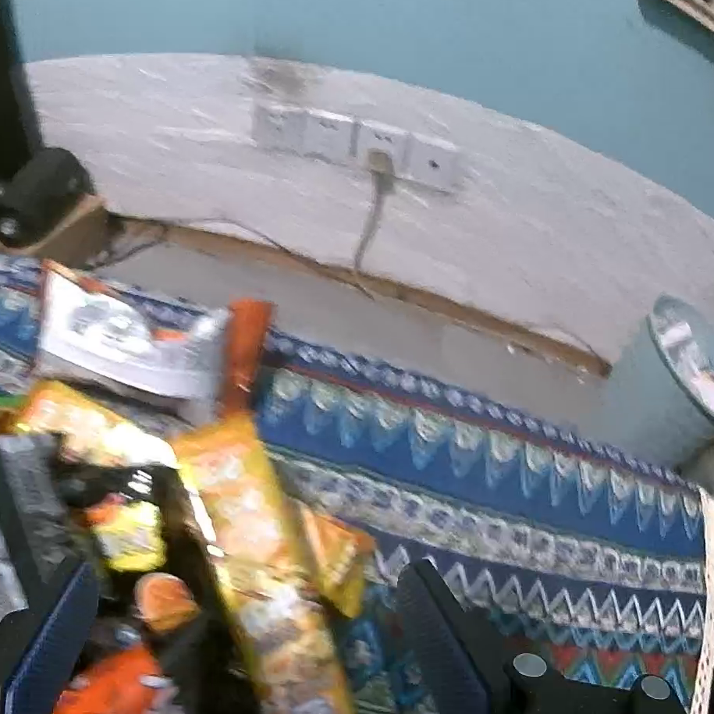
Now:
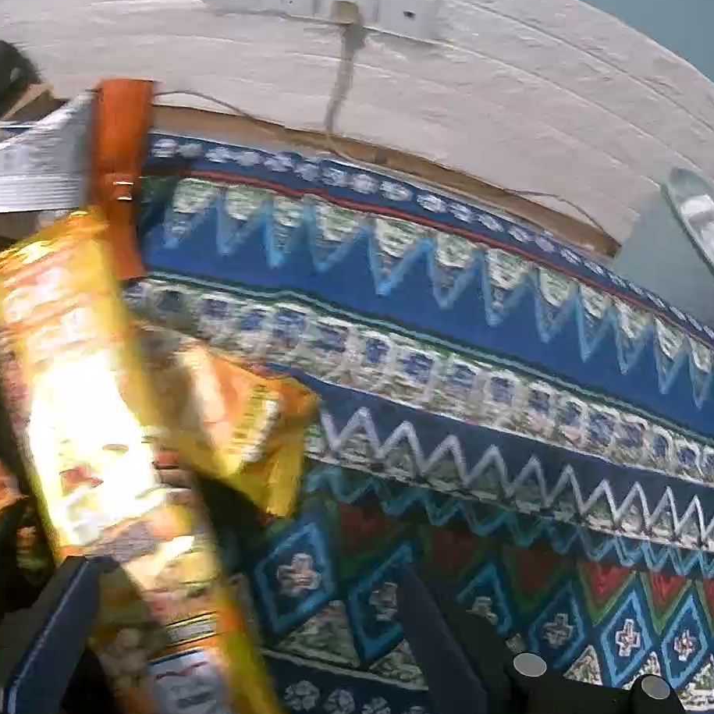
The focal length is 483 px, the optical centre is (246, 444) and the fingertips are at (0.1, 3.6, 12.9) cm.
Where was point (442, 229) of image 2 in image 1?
[459, 418]
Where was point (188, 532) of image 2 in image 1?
[318, 628]
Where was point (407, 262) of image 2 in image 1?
[435, 445]
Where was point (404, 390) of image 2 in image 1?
[429, 534]
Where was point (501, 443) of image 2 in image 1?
[491, 568]
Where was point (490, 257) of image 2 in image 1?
[491, 438]
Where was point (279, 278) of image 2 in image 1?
[349, 455]
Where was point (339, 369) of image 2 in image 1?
[387, 520]
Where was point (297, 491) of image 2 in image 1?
[359, 600]
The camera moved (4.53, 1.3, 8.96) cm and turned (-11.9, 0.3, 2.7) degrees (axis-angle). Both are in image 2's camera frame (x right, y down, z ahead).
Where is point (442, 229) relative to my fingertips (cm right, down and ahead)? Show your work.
Match in image 1: (459, 418)
Lens distortion: too large to triangulate
Depth by eye ≈ 17.9 cm
Right of the camera ≈ 8.3 cm
Down from the camera ≈ -9.2 cm
Offset = (right, down, depth) - fingertips = (8.3, -9.2, 17.9) - (0.1, 3.6, 12.9) = (8.2, -12.8, 5.0) cm
If I closed now, would that point be between the fingertips? no
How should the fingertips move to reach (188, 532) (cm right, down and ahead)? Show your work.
Match in image 1: (318, 628)
Lens distortion: small
Without the rotation = (318, 628) rotated by (11.9, -0.3, -2.7) degrees = (317, 517)
Parallax in x = 317 - 188 = 129 px
Pixels from centre = 317 - 246 = 71 px
Depth = (focal length × move right - pixels from centre × move ahead) / parallax = (483 × 4.53 - 71 × 8.96) / 129 = (2187.99 - 636.16) / 129 = 1551.83 / 129 = 12.0 cm
Right of the camera = (x - centre x) × depth / focal length = (188 - 246) × 12.0 / 483 = -1.4 cm
Down from the camera = (y - centre y) × depth / focal length = (532 - 444) × 12.0 / 483 = 2.2 cm
Offset = (right, down, depth) - fingertips = (-1.4, 2.2, 12.0) - (0.1, 3.6, 12.9) = (-1.5, -1.4, -0.9) cm
If I closed now, would that point be between the fingertips? maybe
